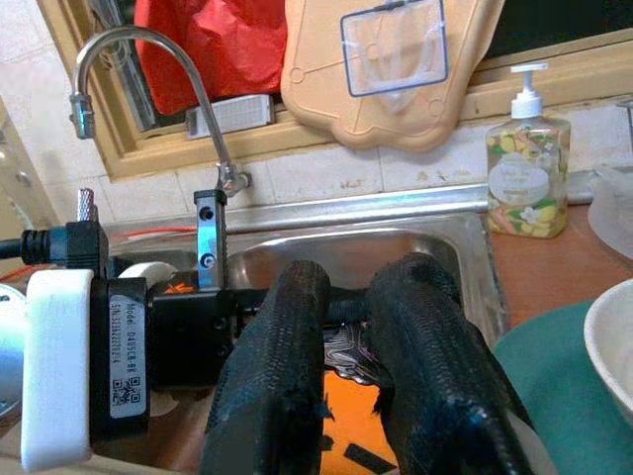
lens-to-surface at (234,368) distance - 6.4 centimetres.
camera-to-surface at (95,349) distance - 10.4 centimetres.
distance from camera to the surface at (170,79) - 62.7 centimetres.
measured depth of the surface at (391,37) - 49.3 centimetres.
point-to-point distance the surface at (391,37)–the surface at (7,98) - 73.5 centimetres.
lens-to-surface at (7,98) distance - 76.0 centimetres.
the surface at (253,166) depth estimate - 67.5 centimetres.
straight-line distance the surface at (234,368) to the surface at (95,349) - 6.0 centimetres.
